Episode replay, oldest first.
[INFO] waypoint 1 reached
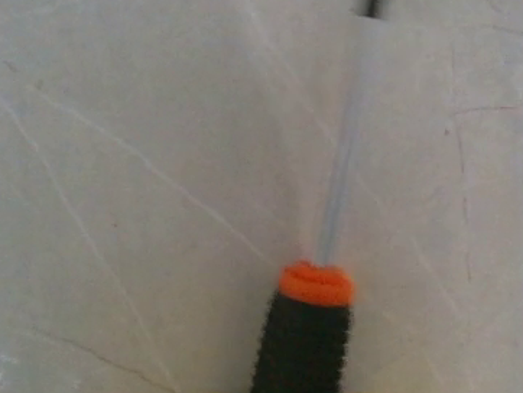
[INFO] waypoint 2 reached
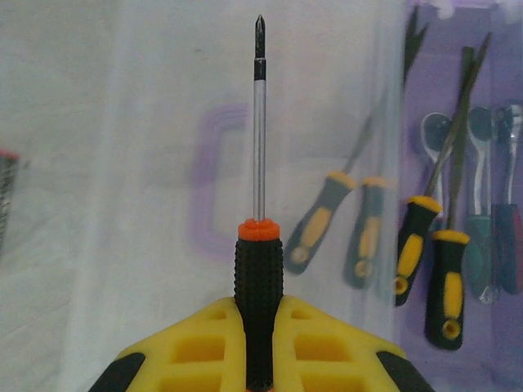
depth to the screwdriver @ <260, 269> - 8.5 centimeters
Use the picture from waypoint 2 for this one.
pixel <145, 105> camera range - 27.1 centimeters
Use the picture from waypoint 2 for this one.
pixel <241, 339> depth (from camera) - 6.8 centimeters
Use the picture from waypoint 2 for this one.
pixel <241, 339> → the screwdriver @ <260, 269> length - 2.1 centimeters
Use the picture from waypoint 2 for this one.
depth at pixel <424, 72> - 27.1 centimeters
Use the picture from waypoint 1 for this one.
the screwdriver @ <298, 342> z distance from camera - 8.3 centimeters
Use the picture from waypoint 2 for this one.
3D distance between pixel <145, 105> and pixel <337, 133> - 16.3 centimeters
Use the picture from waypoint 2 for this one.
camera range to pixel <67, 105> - 27.2 centimeters
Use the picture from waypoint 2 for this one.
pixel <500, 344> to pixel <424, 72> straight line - 22.5 centimeters
